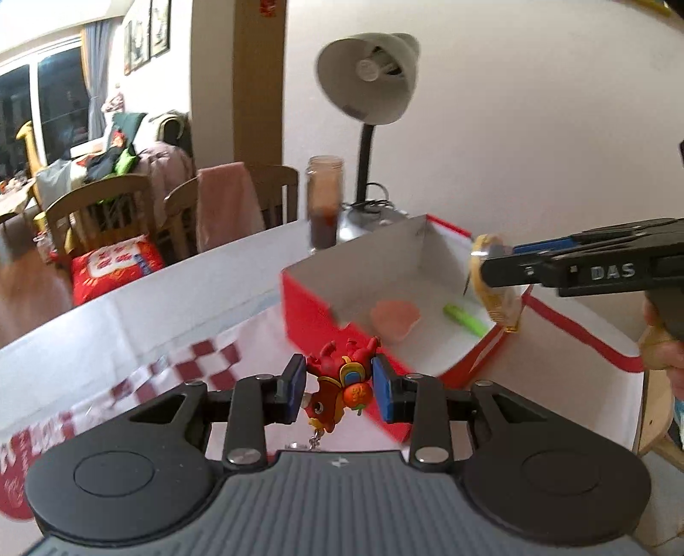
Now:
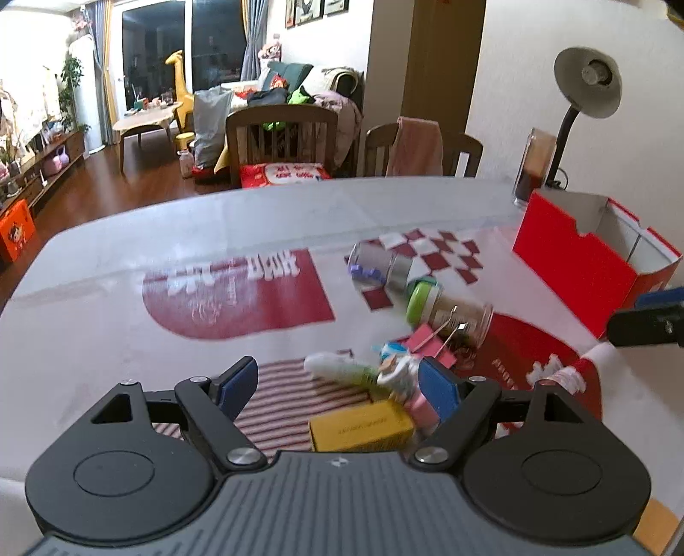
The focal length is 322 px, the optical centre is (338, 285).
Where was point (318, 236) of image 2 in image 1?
[82, 386]
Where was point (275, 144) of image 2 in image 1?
[108, 218]
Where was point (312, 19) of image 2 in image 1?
[143, 63]
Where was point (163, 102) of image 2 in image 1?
[18, 183]
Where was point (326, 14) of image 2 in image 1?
[153, 55]
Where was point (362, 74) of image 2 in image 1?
[187, 114]
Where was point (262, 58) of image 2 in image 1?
[106, 112]
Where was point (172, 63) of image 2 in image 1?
[22, 137]
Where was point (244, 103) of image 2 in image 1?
[84, 173]
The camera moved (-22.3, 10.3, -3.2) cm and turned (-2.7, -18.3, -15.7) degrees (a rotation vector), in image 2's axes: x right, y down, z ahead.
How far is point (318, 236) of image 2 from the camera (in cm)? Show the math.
Same point in image 1: (82, 386)
Lens distortion: too large to triangulate
Estimated depth: about 43.8 cm
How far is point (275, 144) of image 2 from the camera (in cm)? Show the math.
Same point in image 1: (108, 218)
Lens distortion: too large to triangulate
Estimated depth: about 158.7 cm
